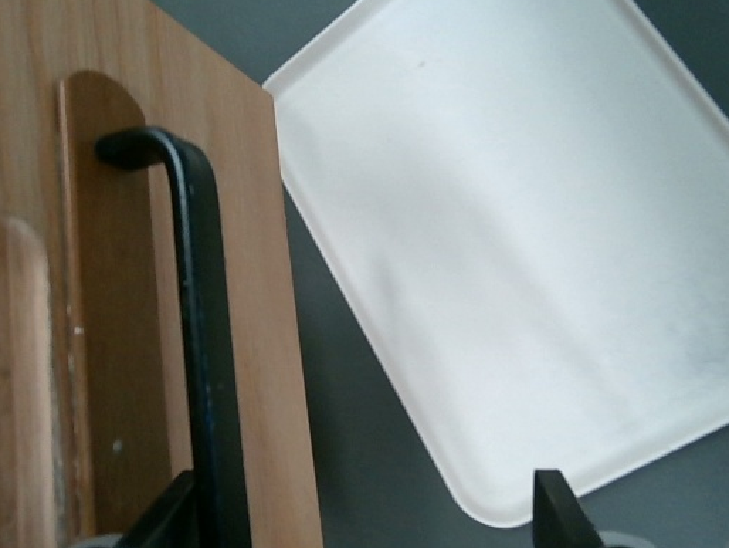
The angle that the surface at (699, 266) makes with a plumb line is 90 degrees.
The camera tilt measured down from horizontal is 66 degrees.
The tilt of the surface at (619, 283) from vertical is 90 degrees.
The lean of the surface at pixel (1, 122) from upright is 2 degrees.
